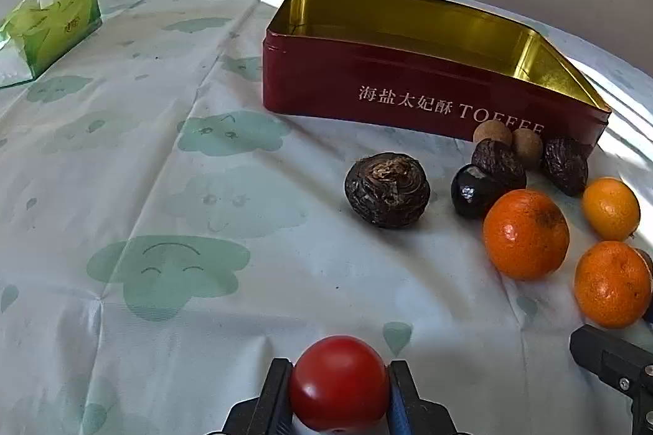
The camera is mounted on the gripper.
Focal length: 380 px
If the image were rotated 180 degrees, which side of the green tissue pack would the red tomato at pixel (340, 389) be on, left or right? Left
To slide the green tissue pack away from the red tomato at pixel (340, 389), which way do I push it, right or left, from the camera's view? Left
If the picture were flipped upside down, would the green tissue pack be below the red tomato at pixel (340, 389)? Yes
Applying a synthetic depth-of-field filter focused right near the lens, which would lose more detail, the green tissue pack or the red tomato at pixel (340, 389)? The green tissue pack
